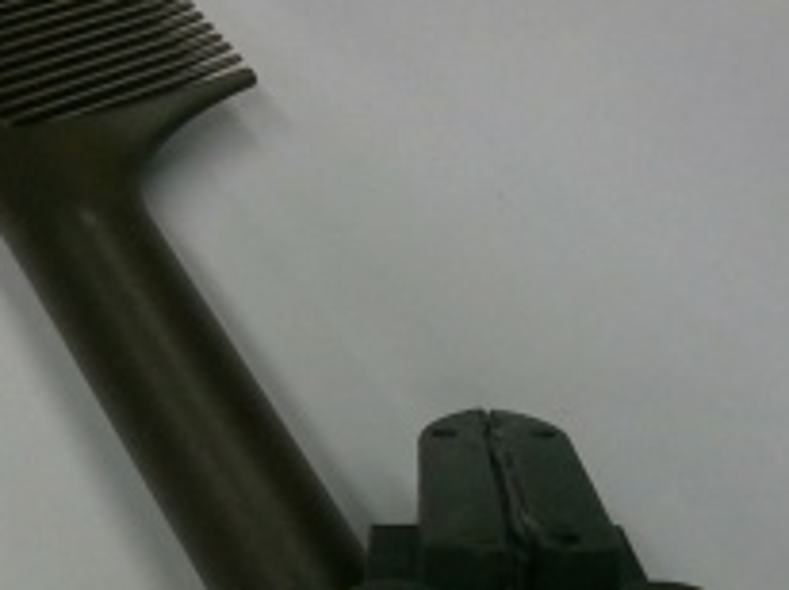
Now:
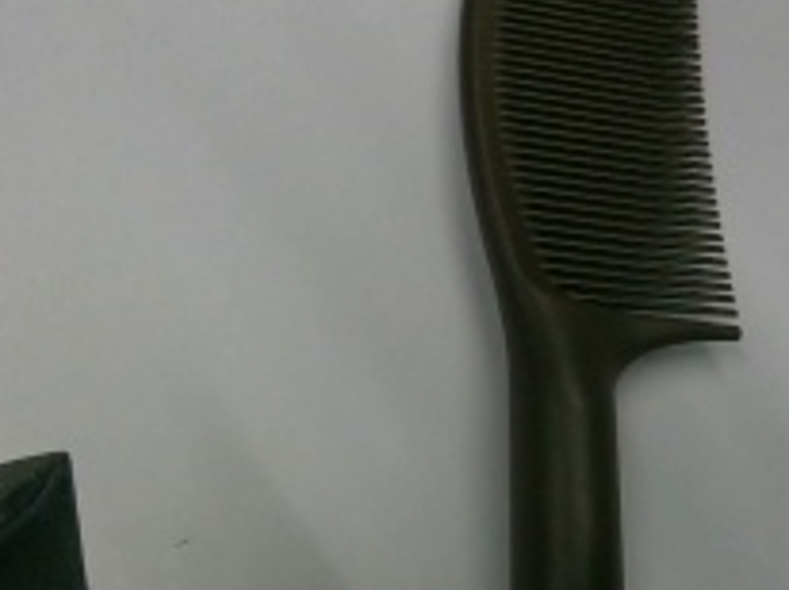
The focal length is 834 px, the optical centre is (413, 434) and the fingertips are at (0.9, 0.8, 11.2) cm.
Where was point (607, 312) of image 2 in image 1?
[80, 117]
